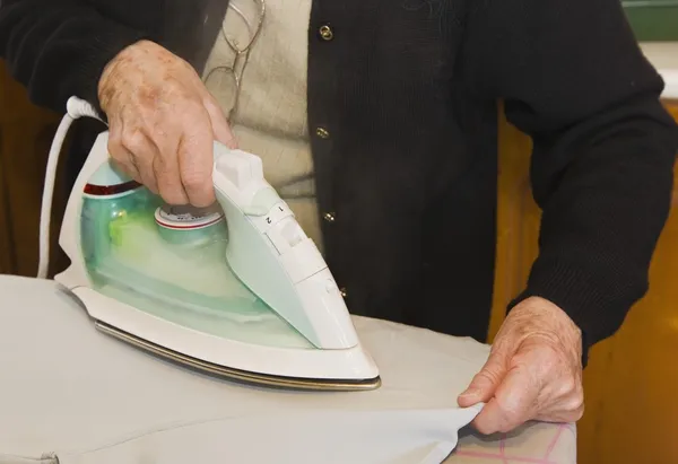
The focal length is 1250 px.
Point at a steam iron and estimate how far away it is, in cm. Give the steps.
Pixel: (205, 274)
Edges: (45, 183), (377, 373)
Span in the image = √((377 − 45)² + (373 − 183)²) = 383 px
Physical span ≈ 27.0 cm
Distance = focal length × physical span / span in the image = 1250 × 27.0 / 383 = 88.1 cm
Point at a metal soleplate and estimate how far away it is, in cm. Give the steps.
Pixel: (243, 373)
Edges: (96, 327), (379, 386)
Span in the image = √((379 − 96)² + (386 − 327)²) = 289 px
Physical span ≈ 19.3 cm
Distance = focal length × physical span / span in the image = 1250 × 19.3 / 289 = 83.5 cm
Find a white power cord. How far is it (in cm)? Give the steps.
Pixel: (51, 176)
Edges: (37, 276), (76, 97)
Span in the image = √((76 − 37)² + (276 − 97)²) = 183 px
Physical span ≈ 14.5 cm
Distance = focal length × physical span / span in the image = 1250 × 14.5 / 183 = 99.0 cm
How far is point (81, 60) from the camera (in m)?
1.018
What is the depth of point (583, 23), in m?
0.911
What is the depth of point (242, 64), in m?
1.008
